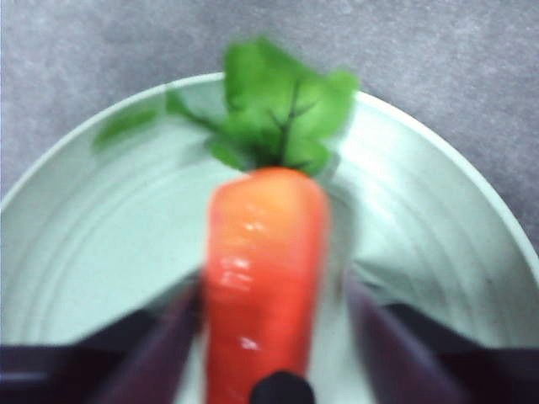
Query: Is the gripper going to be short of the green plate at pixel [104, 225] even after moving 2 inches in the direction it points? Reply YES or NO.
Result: NO
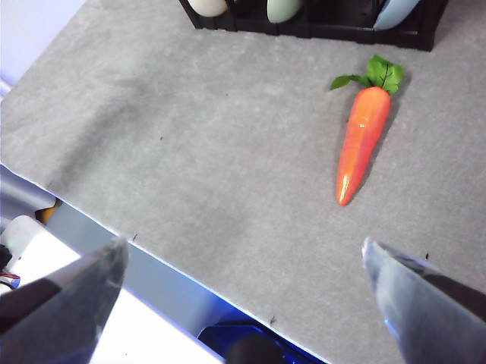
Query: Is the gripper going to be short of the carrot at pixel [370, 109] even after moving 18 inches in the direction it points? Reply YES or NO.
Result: NO
